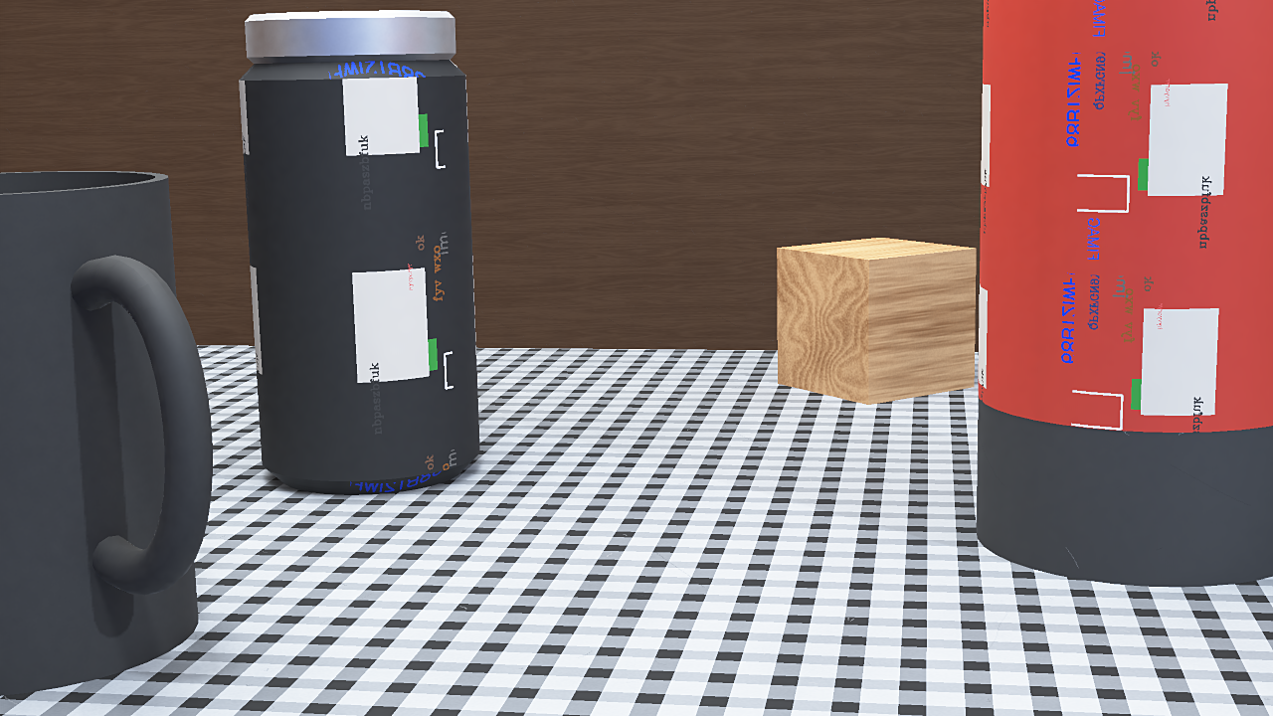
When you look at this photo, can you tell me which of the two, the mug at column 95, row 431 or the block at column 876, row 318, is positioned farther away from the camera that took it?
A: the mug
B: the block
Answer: B
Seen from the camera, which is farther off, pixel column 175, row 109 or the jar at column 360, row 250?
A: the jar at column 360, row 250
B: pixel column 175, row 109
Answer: B
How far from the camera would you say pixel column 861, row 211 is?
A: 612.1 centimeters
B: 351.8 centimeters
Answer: B
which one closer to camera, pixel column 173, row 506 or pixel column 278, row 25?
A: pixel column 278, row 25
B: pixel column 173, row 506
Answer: B
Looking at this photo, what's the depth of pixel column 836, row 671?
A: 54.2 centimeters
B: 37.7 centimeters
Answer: B
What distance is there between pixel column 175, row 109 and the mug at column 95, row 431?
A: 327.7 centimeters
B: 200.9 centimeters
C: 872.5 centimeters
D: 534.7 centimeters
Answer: A
